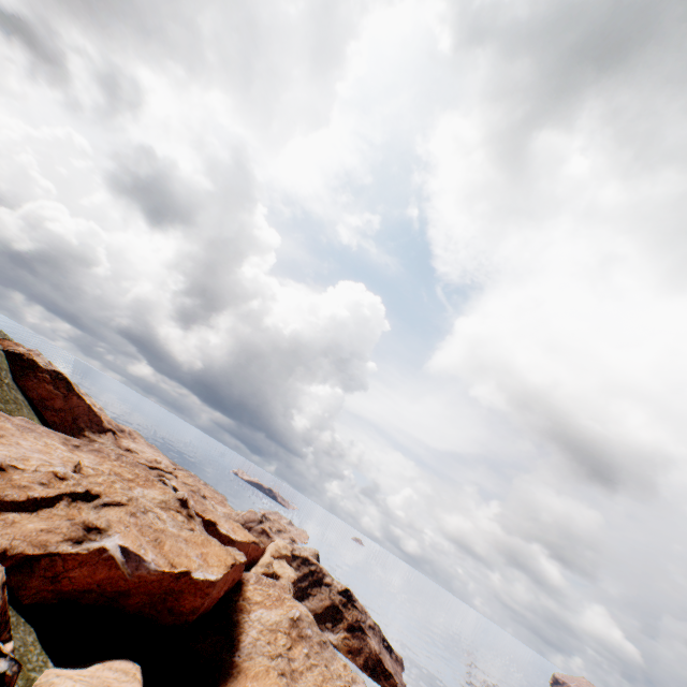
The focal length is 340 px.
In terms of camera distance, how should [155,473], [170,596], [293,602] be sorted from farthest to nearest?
[155,473]
[293,602]
[170,596]

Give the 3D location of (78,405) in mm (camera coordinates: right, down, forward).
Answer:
(-52381, 12219, 68000)

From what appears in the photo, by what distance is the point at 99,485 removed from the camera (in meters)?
42.6

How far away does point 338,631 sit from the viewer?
75.7 m

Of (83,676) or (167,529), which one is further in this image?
(167,529)

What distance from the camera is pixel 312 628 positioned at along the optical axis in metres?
53.8

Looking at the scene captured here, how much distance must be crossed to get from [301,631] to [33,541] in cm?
3969

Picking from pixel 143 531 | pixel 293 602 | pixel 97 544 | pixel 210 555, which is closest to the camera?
pixel 97 544

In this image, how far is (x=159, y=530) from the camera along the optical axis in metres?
44.6

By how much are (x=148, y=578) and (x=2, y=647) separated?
64.4 feet

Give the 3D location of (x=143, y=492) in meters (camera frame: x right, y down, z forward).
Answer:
(-33.20, 24.66, 56.97)

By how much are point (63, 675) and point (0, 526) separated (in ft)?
48.1

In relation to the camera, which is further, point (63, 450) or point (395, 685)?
point (395, 685)

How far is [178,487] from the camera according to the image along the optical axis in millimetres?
68312

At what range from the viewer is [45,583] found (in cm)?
2855

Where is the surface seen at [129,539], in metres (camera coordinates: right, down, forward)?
(-21.88, 20.01, 35.09)

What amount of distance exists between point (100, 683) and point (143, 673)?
999cm

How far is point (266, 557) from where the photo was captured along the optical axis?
242ft

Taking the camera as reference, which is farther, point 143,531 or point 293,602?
point 293,602

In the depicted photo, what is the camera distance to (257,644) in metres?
46.2

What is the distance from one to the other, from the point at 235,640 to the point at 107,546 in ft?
86.9

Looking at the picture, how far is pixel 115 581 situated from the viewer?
32.4 m

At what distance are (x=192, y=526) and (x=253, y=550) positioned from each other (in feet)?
74.5
